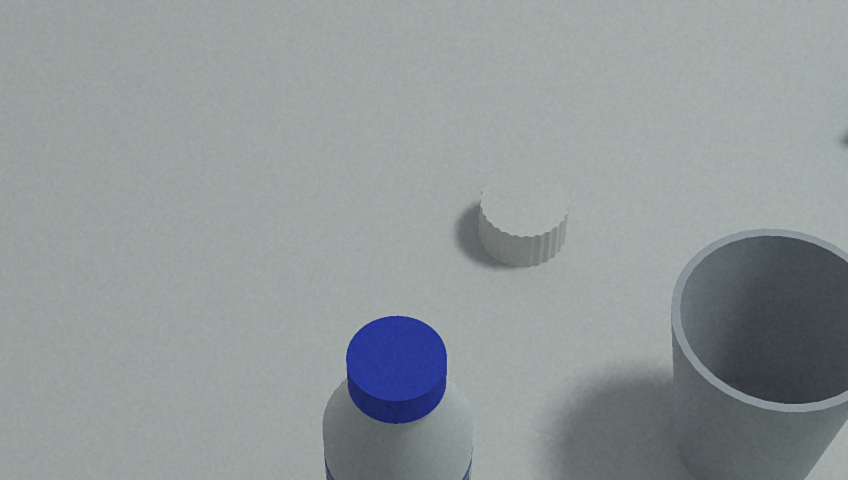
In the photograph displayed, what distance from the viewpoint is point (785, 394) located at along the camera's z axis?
2.159 ft

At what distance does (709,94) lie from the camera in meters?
0.753

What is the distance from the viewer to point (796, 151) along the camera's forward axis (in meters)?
0.735

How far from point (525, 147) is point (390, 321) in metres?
0.221

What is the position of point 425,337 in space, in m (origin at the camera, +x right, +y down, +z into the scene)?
(0.000, 0.029, 0.528)

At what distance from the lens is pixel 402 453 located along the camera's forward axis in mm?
533

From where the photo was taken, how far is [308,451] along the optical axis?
649mm

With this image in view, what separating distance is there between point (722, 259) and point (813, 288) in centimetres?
3.6

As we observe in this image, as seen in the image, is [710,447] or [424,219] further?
[424,219]

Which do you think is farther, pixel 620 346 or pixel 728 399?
pixel 620 346

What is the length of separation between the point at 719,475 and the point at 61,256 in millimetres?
271

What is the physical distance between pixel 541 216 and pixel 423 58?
0.371ft

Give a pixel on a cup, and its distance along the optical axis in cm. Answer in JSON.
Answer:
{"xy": [762, 349], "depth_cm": 64.9}

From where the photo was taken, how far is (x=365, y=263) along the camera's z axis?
700 mm

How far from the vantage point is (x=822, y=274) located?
612 mm

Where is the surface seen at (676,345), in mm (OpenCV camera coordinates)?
(84, 35, 586)

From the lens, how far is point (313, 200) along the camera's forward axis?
2.358ft

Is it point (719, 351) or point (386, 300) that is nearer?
point (719, 351)
